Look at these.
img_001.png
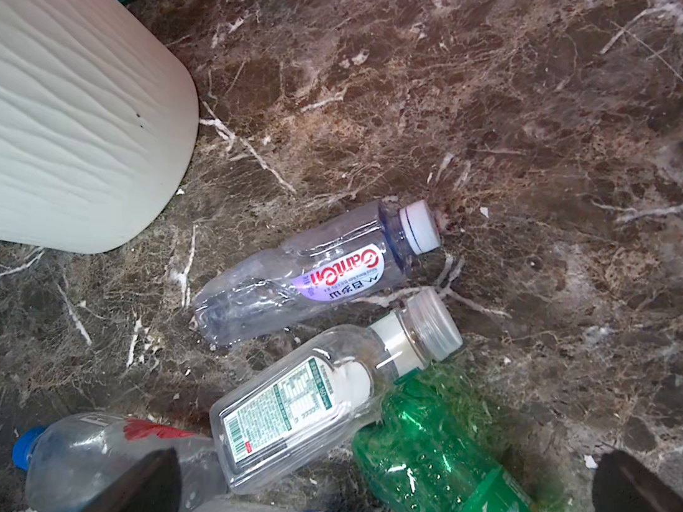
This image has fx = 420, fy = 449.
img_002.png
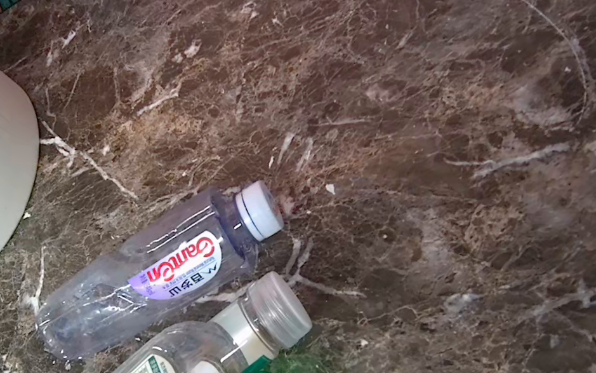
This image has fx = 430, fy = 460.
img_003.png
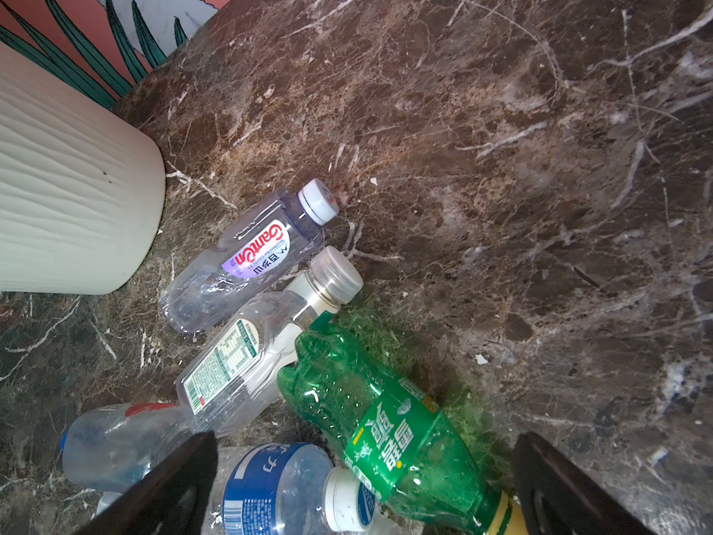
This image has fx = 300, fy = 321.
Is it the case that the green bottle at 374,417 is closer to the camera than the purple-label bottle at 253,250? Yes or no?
yes
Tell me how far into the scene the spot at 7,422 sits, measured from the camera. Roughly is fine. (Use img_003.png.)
Approximately 0.47 m.
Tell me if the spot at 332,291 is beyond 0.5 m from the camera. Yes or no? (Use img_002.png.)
no
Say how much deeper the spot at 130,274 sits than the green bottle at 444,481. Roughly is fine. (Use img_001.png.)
My estimate is 0.21 m.
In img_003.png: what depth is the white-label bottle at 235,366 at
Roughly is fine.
Roughly 0.21 m from the viewpoint.
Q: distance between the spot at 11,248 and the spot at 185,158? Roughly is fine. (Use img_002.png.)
Around 0.20 m, point to point.
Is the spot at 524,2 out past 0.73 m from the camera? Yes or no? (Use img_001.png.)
no
